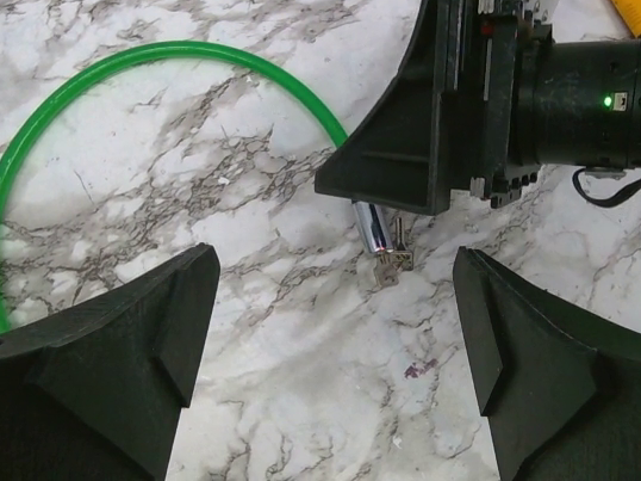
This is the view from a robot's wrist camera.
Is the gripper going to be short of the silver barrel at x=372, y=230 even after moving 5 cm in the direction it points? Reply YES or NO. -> YES.
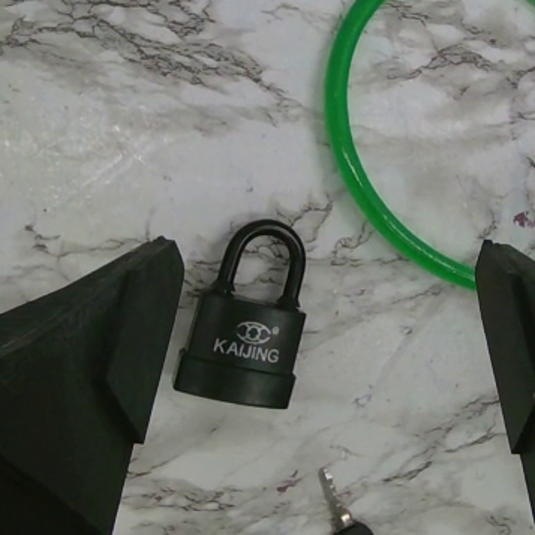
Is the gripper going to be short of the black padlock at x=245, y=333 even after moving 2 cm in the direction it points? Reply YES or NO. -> YES.
